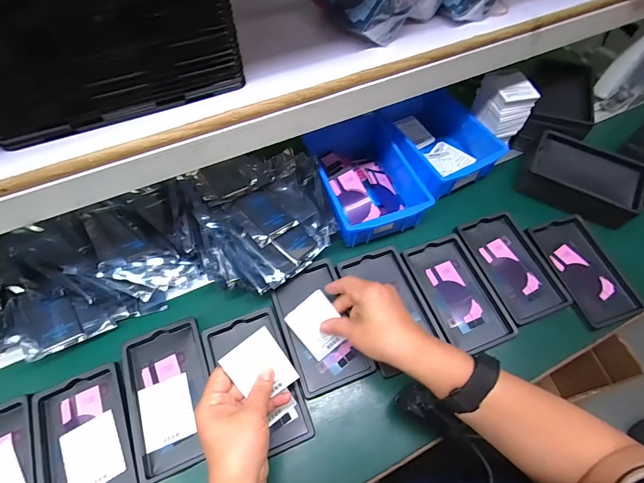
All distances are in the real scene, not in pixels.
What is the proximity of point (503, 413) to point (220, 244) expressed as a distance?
363 mm

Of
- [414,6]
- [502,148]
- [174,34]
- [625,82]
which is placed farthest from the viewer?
[625,82]

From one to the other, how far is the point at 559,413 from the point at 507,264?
0.236m

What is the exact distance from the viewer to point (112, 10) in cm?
25.4

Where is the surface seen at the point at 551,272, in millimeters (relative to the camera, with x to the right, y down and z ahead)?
(331, 45, 504)

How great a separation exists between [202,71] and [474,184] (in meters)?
0.455

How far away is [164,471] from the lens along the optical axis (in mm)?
391

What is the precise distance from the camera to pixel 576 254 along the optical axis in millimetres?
525

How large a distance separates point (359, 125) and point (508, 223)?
28.1 cm

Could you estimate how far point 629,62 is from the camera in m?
0.632

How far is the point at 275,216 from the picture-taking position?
0.465 metres

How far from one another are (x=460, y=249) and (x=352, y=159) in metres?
0.231

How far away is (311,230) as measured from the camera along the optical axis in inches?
18.80

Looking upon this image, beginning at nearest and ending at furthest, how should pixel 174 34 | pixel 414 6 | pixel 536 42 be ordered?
pixel 174 34
pixel 414 6
pixel 536 42

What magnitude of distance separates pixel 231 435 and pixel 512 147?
615 mm

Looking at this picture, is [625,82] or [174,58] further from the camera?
[625,82]

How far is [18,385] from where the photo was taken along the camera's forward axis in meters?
0.447

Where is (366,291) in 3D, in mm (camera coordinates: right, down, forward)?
(49, 55, 381)

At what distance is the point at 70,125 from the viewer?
12.04 inches

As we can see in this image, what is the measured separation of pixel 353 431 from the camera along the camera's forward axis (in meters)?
0.411

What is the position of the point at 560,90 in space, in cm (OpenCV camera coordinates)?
(42.5, -27.0, 61.9)

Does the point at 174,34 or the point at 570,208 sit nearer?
the point at 174,34

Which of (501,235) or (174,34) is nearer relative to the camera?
(174,34)
